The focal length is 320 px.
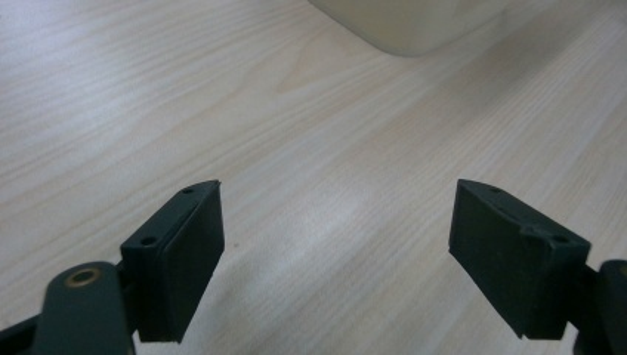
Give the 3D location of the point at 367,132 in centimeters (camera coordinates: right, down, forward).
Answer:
(2.8, -2.4, 16.7)

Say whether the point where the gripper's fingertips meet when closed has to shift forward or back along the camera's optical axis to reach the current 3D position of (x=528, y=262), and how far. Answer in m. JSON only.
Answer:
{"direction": "back", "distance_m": 0.046}

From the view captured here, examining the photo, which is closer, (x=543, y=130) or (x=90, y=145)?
(x=90, y=145)

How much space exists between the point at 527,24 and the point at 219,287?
0.287 m

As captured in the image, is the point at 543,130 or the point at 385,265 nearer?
the point at 385,265

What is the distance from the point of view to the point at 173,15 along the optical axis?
209mm

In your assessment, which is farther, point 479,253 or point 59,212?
point 59,212

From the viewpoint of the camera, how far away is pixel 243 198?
0.138 metres

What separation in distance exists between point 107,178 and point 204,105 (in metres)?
0.058

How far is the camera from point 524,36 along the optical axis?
0.237 m

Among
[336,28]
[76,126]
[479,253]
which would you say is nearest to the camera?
[479,253]

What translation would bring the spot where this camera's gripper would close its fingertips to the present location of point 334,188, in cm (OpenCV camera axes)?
(0.0, -0.3, 3.2)

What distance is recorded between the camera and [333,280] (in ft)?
0.401

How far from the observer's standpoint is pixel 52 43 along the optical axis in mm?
183

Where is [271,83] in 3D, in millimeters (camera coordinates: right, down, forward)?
(-24, -53, 180)

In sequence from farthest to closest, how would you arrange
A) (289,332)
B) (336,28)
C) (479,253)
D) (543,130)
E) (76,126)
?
(336,28) → (543,130) → (76,126) → (289,332) → (479,253)

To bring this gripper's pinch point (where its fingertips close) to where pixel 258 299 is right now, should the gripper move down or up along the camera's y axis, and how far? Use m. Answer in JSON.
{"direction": "down", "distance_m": 0.037}

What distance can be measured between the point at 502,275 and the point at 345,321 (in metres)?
0.059

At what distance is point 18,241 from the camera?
4.70 inches

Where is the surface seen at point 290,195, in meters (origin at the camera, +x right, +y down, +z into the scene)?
(-0.010, 0.008, 0.141)

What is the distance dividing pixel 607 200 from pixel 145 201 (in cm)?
21.5

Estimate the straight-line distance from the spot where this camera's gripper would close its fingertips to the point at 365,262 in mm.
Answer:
32

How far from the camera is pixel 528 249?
0.067m

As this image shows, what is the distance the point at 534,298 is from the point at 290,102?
13.9cm

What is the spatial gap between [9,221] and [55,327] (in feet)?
0.350

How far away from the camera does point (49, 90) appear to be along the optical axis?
0.162 meters

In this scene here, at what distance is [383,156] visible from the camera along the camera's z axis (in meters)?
0.159
